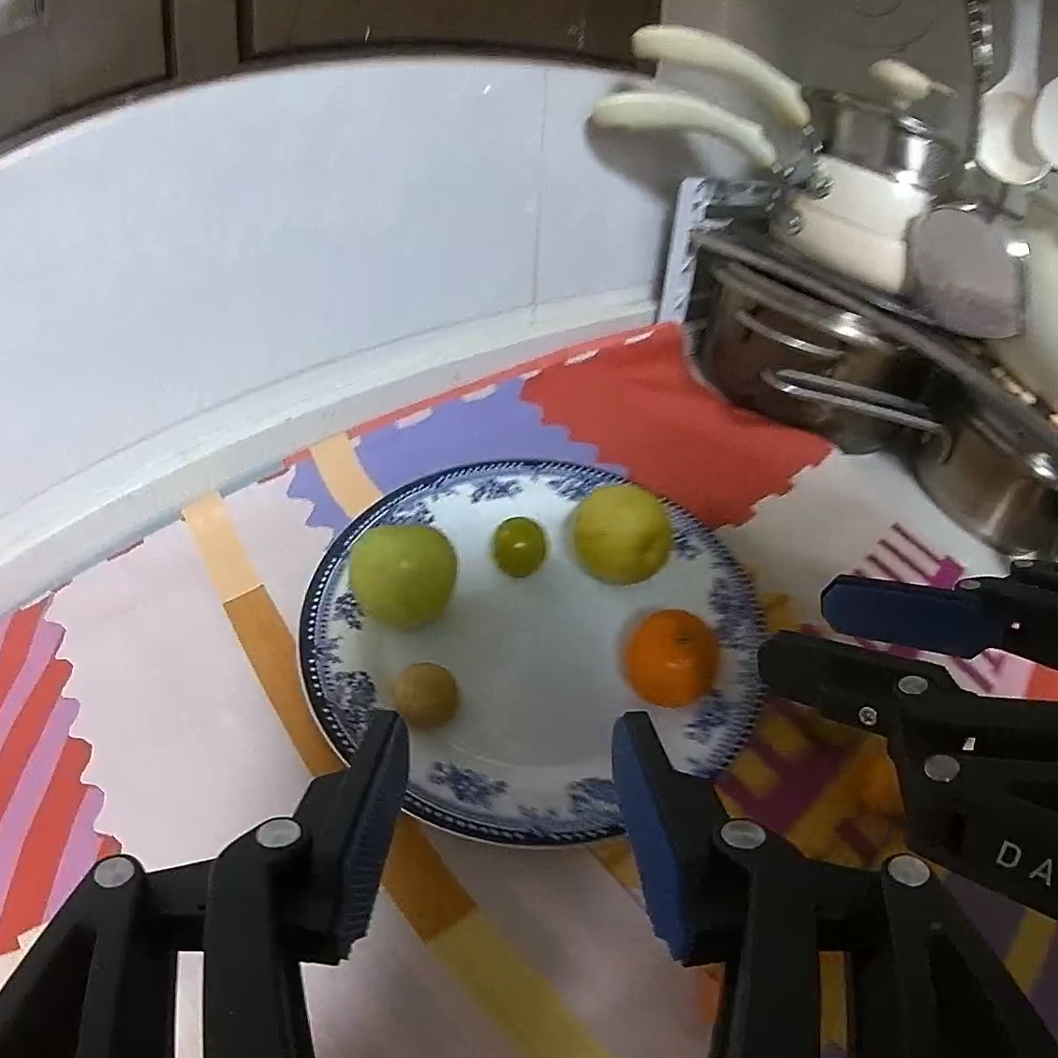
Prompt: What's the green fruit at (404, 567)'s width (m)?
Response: 0.047 meters

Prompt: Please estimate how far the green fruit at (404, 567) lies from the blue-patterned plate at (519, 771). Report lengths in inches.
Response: 3.8 inches

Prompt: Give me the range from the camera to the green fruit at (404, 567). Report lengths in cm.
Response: 24.3 centimeters

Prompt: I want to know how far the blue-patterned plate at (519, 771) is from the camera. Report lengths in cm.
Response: 22.0 centimeters

